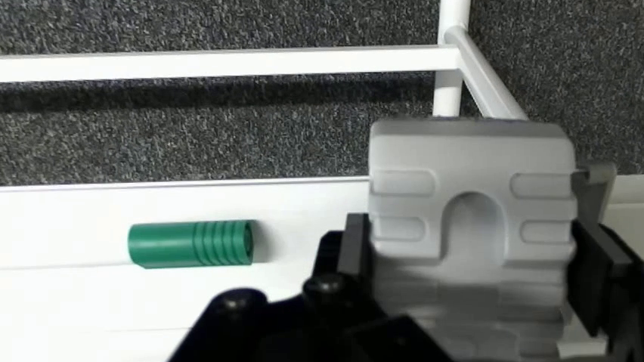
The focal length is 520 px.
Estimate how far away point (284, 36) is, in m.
0.792
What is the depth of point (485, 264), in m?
0.157
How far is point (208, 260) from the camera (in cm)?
19.6
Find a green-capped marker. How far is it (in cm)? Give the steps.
Position in the image: (205, 242)
Endpoints: (128, 246), (252, 242)
Size in pixels = √((252 - 128)² + (246 - 242)²) = 124 px
Physical size ≈ 4.4 cm
Distance from the camera = focal length × physical size / size in pixels = 520 × 4.4 / 124 = 18.5 cm
